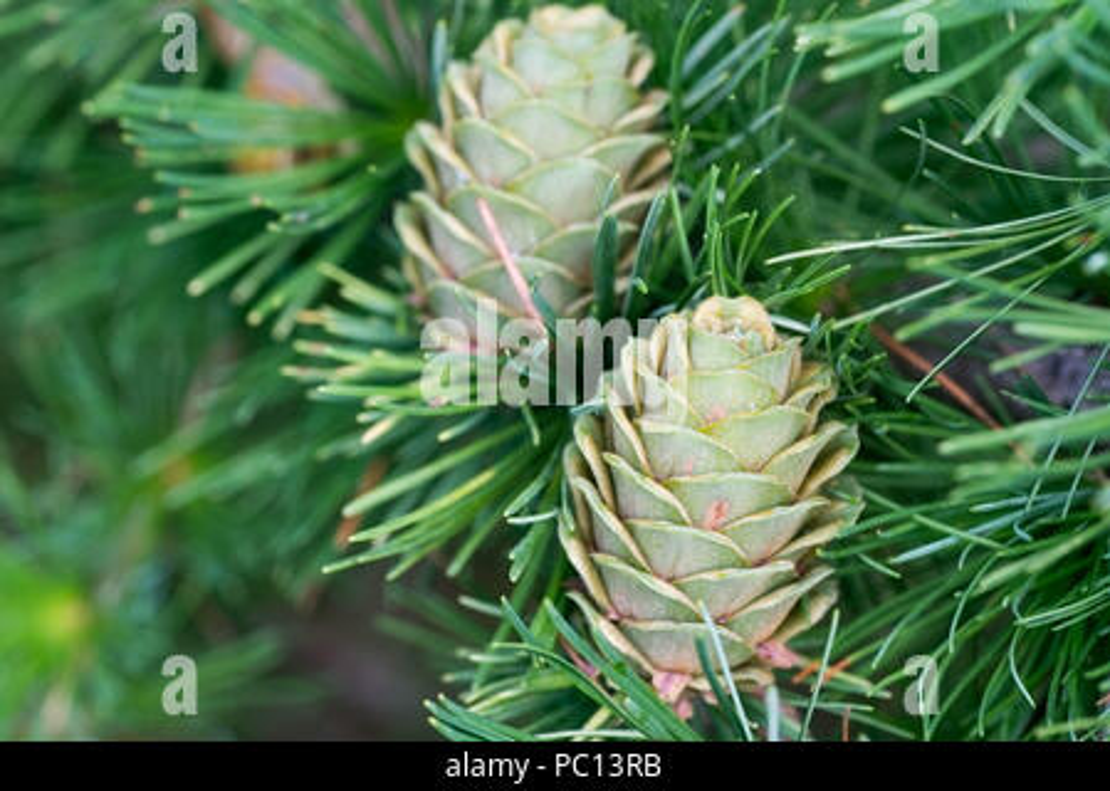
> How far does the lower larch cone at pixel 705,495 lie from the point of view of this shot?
Approximately 0.148 meters
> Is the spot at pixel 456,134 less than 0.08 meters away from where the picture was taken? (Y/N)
N
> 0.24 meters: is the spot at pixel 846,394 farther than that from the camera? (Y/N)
N
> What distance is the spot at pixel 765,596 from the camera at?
Approximately 0.152 meters
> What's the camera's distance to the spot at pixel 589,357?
Approximately 0.162 meters
